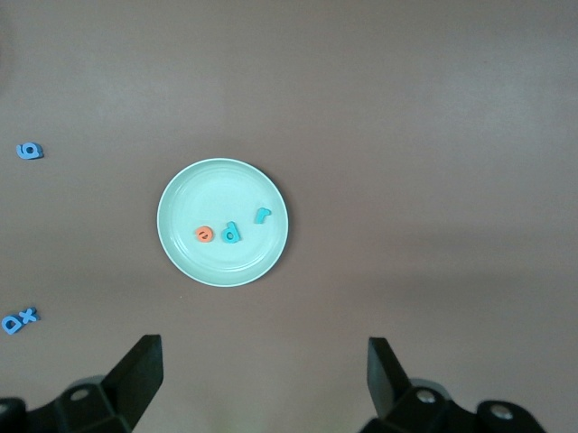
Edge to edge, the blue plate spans 0.198 m.
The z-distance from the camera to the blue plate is 0.538 m.
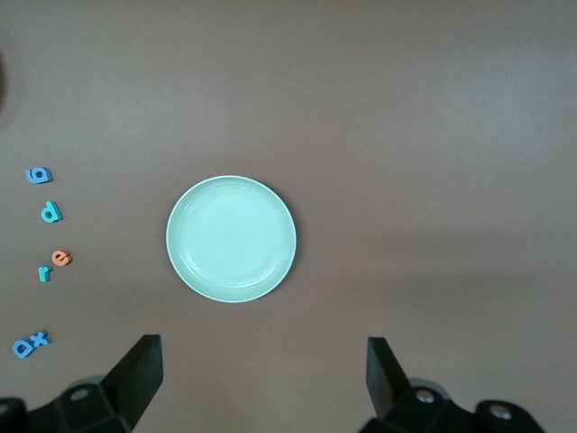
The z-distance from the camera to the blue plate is 0.551 m.
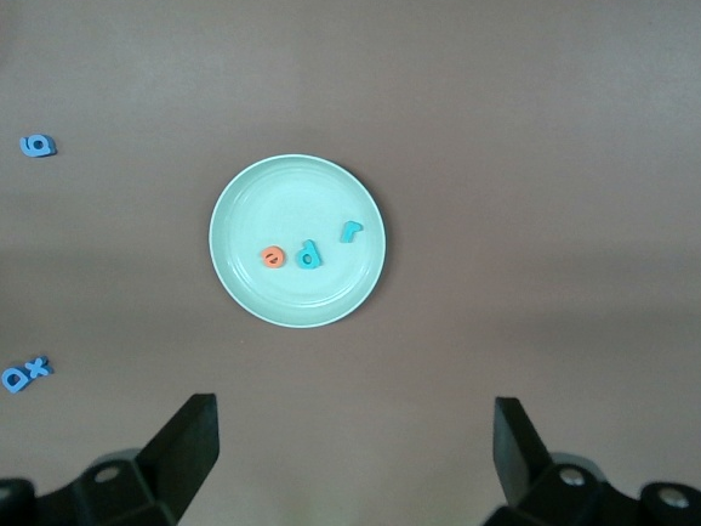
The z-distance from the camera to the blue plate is 0.538 m.
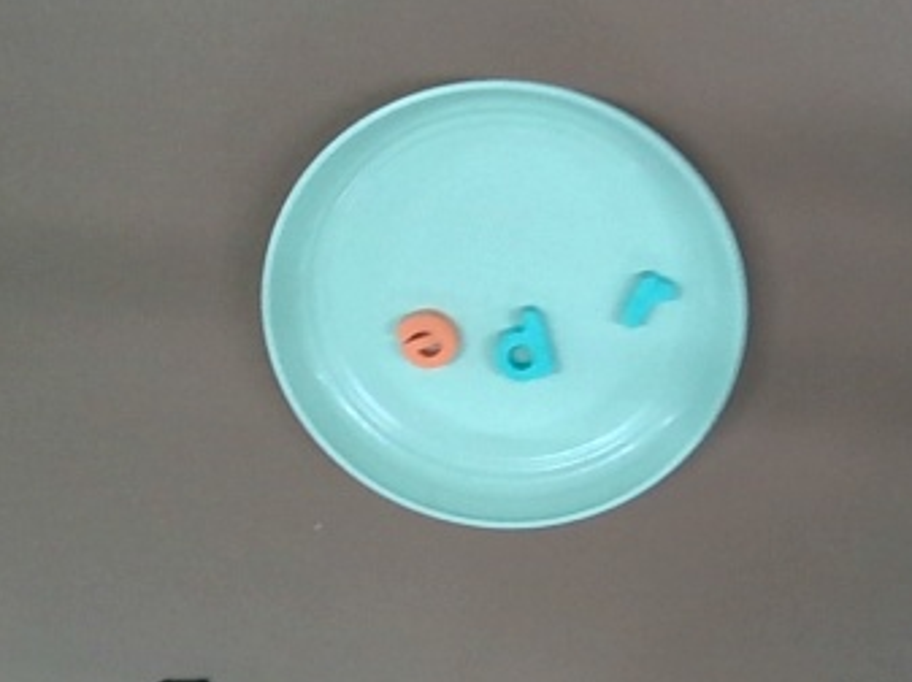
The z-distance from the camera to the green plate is 0.434 m.
